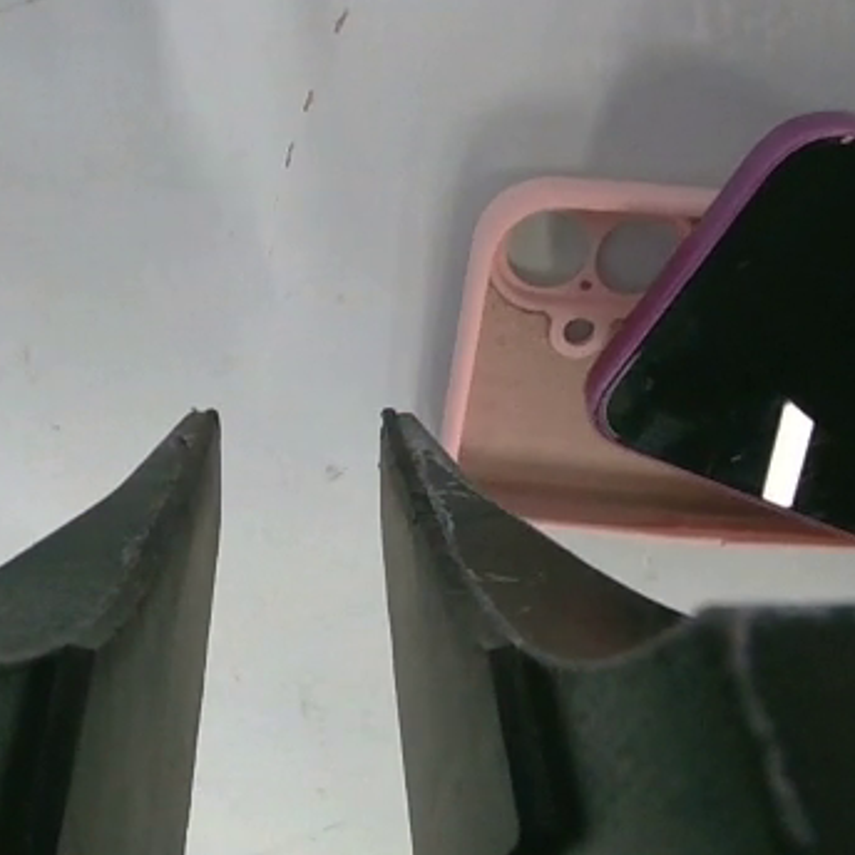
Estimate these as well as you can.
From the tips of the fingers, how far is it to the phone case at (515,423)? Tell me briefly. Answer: Something like 7.1 cm.
